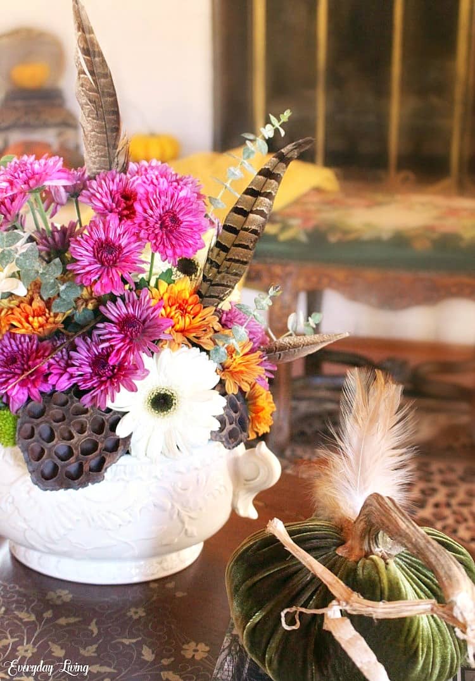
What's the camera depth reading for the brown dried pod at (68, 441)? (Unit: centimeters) 89.4 cm
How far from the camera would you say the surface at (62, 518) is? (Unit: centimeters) 92.7 cm
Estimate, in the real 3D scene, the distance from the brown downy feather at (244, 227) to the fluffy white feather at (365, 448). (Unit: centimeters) 20.6 cm
